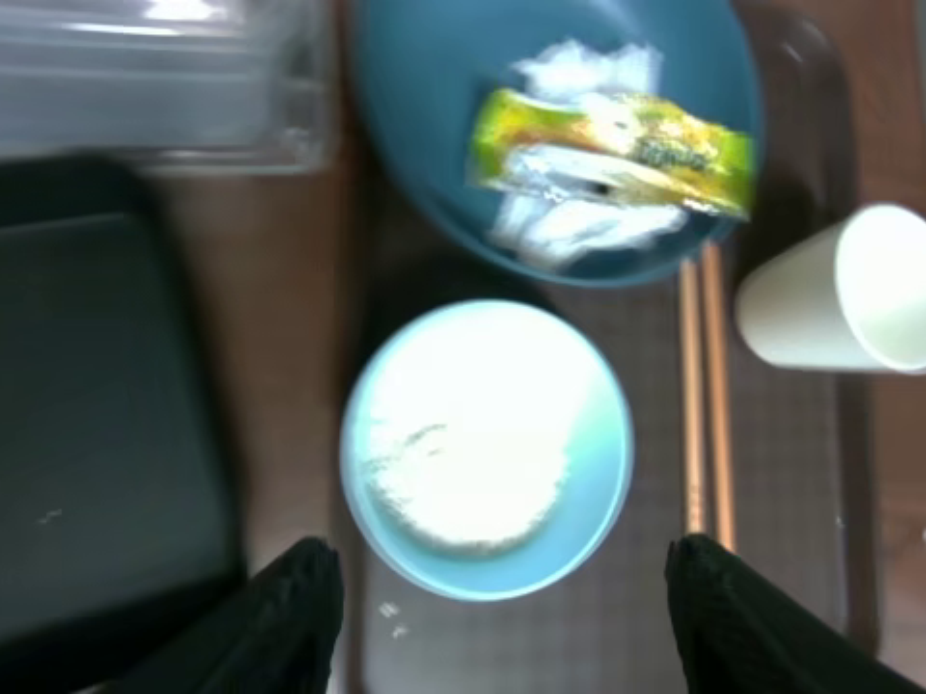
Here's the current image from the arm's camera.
Query: Looking at the image, how far left or right of the fingertips is the cup @ column 844, row 320?
Result: right: 5.9 inches
Query: Work out how much the end effector should move sideways and vertically to point at the blue bowl @ column 440, row 49.
Result: left: 1.1 inches; up: 2.7 inches
Query: From the wrist cam's point of view, where is the yellow-green wrapper @ column 629, row 126 relative to the gripper's aim, horizontally and vertically?
Result: right: 2.4 inches; up: 1.4 inches
Query: Sighting down the gripper, is the light-blue bowl @ column 448, row 334 within 1 inch of that line?
Result: no
